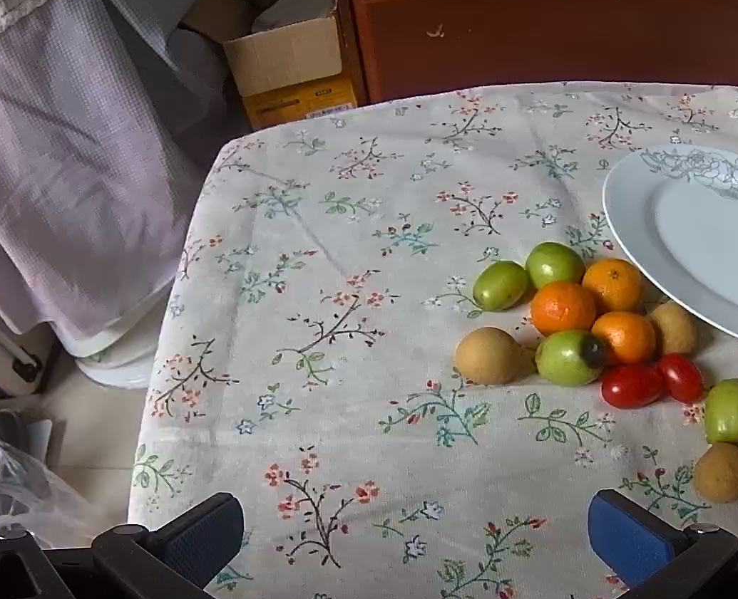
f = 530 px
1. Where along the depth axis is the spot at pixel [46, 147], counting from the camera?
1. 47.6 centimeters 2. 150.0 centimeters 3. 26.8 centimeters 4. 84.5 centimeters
1
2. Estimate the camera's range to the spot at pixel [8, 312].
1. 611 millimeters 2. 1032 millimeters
1
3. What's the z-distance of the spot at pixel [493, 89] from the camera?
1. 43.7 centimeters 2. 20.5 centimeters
1
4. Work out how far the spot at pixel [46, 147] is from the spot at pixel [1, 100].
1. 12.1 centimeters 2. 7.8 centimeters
2
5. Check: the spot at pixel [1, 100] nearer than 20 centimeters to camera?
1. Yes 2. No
2
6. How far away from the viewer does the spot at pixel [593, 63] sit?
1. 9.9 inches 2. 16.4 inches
2
